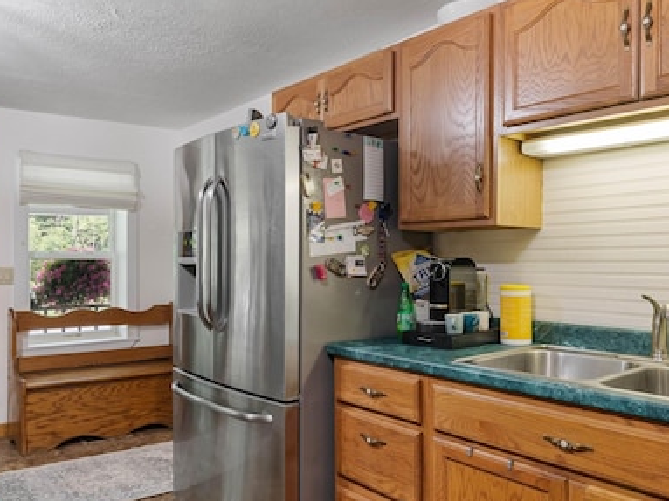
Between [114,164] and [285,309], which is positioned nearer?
[285,309]

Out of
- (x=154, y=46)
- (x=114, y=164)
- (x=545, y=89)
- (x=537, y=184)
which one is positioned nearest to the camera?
(x=545, y=89)

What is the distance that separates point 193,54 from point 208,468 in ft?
6.61

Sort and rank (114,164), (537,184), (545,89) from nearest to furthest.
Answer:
(545,89)
(537,184)
(114,164)

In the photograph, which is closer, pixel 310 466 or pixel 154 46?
pixel 310 466

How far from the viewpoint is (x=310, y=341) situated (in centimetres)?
222

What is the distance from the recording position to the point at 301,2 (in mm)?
2441

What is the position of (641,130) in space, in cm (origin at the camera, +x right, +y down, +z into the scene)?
(94, -37, 192)

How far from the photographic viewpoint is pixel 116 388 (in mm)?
3812

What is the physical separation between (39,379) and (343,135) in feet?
8.55

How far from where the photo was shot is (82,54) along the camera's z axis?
2.93 metres

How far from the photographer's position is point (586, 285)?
2243 millimetres

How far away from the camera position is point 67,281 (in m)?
4.14

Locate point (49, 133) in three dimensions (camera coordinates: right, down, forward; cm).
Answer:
(-202, -83, 407)

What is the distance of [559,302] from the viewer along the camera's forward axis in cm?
232

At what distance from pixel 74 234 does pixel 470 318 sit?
3.09m

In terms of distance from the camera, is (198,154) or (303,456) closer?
(303,456)

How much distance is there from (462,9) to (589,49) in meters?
0.62

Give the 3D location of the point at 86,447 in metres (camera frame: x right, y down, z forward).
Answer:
(-1.59, 1.26, 3.62)

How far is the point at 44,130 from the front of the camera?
405 centimetres

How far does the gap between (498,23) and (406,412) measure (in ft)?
4.42

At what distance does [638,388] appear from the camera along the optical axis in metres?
1.89

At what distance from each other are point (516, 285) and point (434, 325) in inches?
15.9
